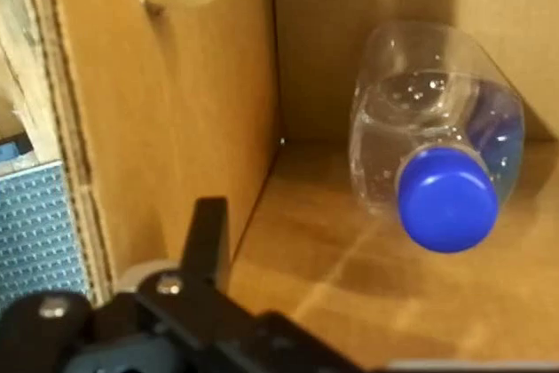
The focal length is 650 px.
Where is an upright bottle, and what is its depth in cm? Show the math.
Pixel: (426, 105)
Endpoints: (350, 117), (521, 158)
Size in the image = √((521 - 350)² + (158 - 117)²) = 176 px
Real size ≈ 7.1 cm
Depth = focal length · real size / size in the image = 650 · 7.1 / 176 = 26.2 cm
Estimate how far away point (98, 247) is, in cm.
13.9
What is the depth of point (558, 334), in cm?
20.5
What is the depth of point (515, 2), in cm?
34.8
